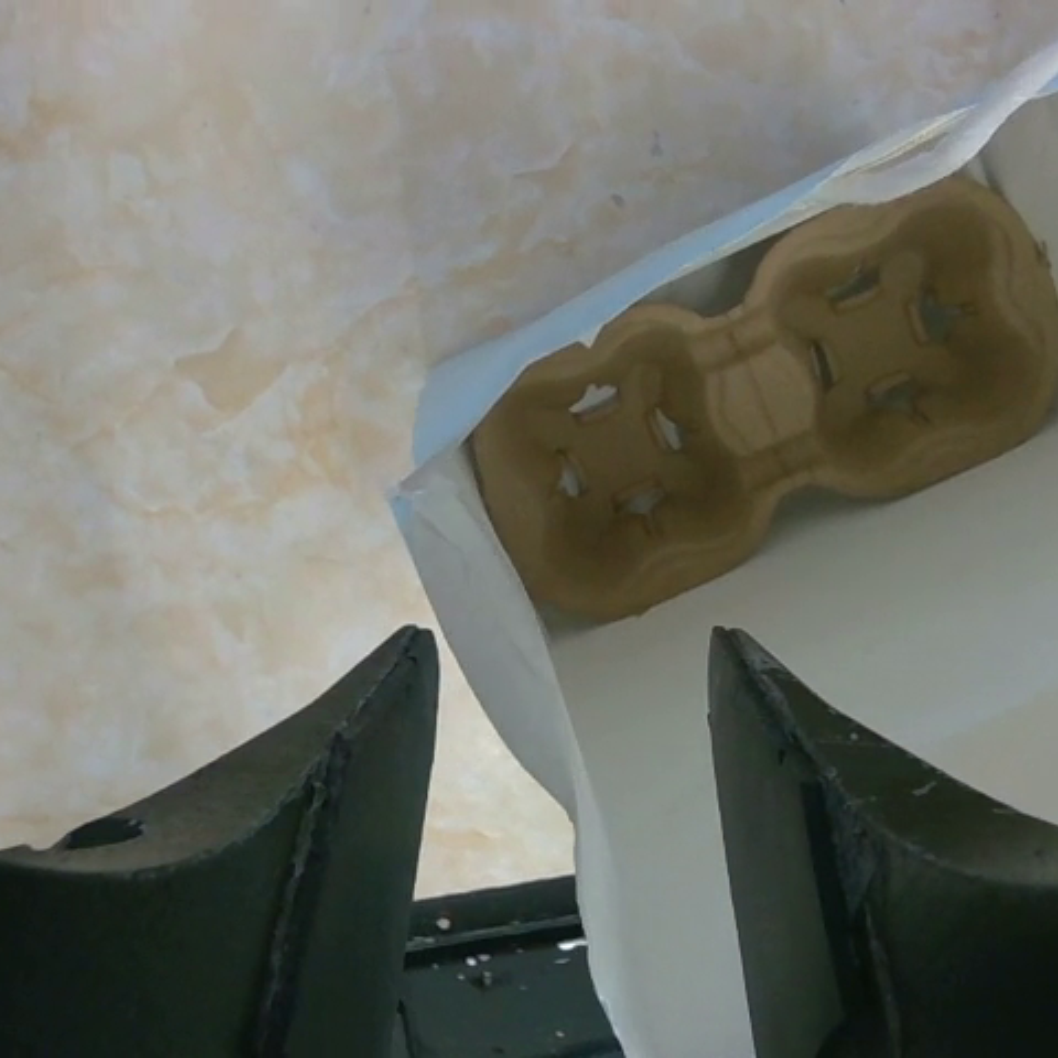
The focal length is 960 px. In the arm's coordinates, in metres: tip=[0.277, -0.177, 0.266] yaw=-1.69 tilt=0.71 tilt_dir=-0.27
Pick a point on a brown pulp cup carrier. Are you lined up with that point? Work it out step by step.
Brown pulp cup carrier: pixel (869, 380)
Going straight down, the gripper lands at: (497, 488)
Offset right in the picture ≈ 0.150 m
Offset up in the picture ≈ 0.040 m
Picture right, in the arm's axes = (cos(yaw), sin(yaw)) = (cos(-1.69), sin(-1.69)) = (-0.119, -0.993)
Picture up, in the arm's axes = (-sin(yaw), cos(yaw)) = (0.993, -0.119)
Move = offset right · picture right + offset up · picture up = 0.150 · (-0.119, -0.993) + 0.040 · (0.993, -0.119) = (0.022, -0.154) m
New position = tip + move = (0.277, -0.177) + (0.022, -0.154) = (0.299, -0.331) m
Distance to move = √(0.022² + (-0.154)²) = 0.156 m
Lined up (within 0.02 m)? 0.156 ≥ 0.02, so no
